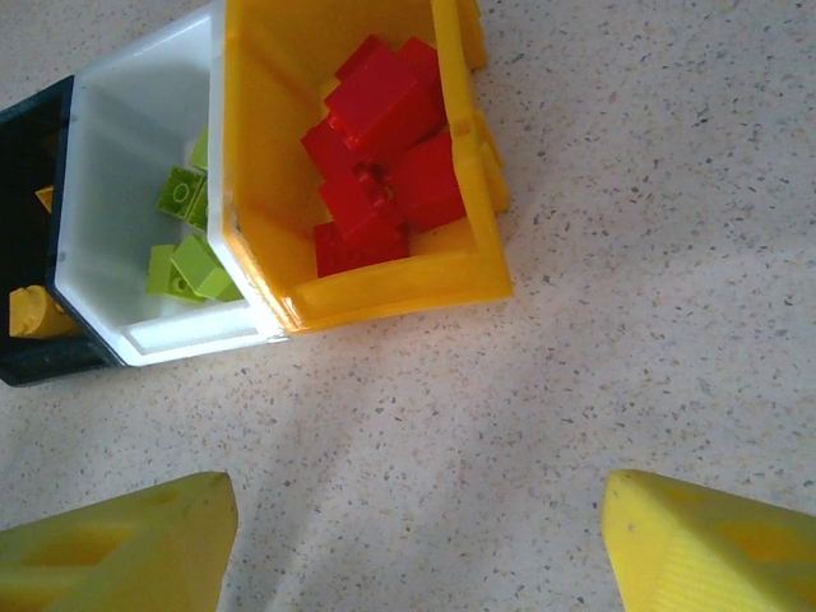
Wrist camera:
If a bug swapped left and right in a detector, which object would it wrongly call the left one, the shiny red plastic lego brick near (x=423, y=181) or the lime green lego near (x=182, y=185)? Answer in JSON. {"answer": "the shiny red plastic lego brick"}
Horizontally speaking, is the lime green lego near (x=182, y=185) between the shiny red plastic lego brick near (x=423, y=181) and the left edge of the image? Answer in JSON. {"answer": "yes"}
To bring the yellow-orange bin near (x=284, y=45) to the middle of the view, should the viewport pan right or left? Answer in JSON. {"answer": "left"}
